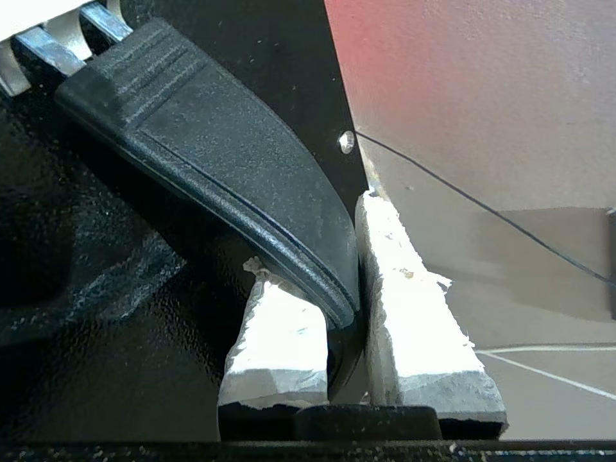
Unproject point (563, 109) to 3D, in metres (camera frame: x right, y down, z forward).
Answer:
(0.202, -0.096, 0.329)

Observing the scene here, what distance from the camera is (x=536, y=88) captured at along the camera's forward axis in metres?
0.327

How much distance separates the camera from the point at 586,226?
1.292ft

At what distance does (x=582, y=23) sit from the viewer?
0.281 meters

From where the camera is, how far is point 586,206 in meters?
0.381

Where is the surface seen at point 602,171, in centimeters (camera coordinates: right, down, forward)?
(24.9, -5.0, 35.0)

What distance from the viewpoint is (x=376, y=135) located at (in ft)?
1.445

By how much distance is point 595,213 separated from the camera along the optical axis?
381mm

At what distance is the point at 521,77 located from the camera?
0.326 m

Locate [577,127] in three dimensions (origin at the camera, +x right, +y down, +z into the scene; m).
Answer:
(0.217, -0.083, 0.333)

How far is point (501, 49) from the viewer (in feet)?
1.040

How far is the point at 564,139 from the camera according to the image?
347 mm
